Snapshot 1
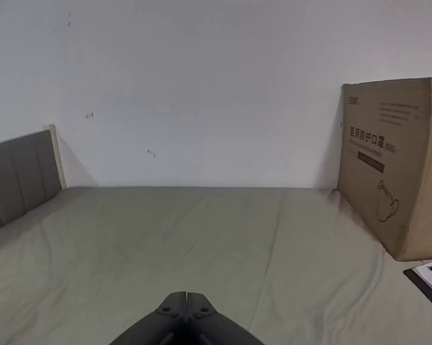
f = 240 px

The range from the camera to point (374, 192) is 29.0 inches.
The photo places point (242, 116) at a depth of 42.5 inches.
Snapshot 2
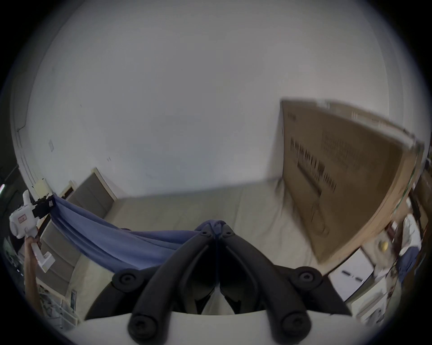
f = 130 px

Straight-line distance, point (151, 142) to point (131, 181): 17.1 inches.
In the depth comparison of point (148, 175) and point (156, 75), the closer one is point (156, 75).
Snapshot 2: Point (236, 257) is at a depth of 2.6 inches.
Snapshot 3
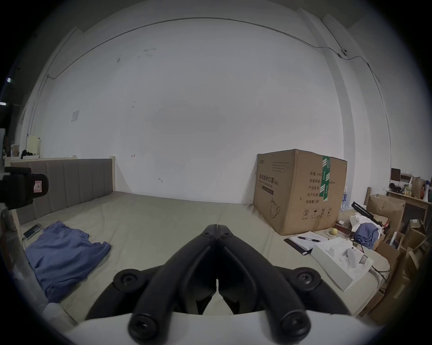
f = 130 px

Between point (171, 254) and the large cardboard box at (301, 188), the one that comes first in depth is point (171, 254).
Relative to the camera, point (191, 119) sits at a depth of 44.8 inches.
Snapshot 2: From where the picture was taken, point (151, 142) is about 28.6 inches away.
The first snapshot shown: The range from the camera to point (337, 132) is 41.4 inches.
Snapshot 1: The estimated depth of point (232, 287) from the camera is 19.5 inches.
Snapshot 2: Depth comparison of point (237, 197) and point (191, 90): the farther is point (237, 197).
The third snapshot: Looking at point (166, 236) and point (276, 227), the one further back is point (276, 227).
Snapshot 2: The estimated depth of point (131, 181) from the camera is 35.8 inches.
